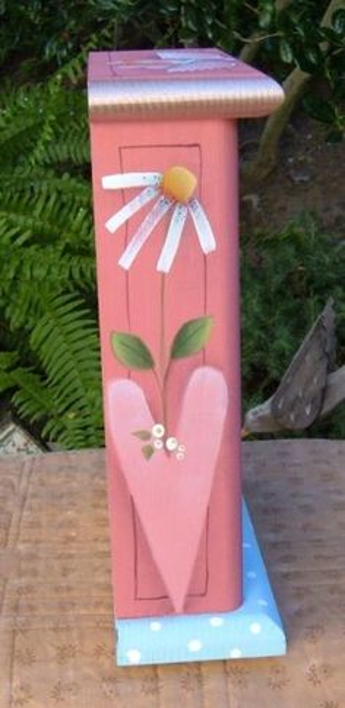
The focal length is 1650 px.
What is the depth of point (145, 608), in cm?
85.2
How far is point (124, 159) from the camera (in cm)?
78.1
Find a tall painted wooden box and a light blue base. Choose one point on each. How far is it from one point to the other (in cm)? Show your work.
Tall painted wooden box: at (173, 321), depth ≈ 80.6 cm
Light blue base: at (212, 626), depth ≈ 84.6 cm
Difference in the image plane ≈ 15.8 cm
Depth difference = 84.6 - 80.6 = 4.0 cm
Total distance = √(difference in the image plane² + depth difference²) = √(15.8² + 4.0²) = 16.3 cm
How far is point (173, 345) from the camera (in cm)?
81.1
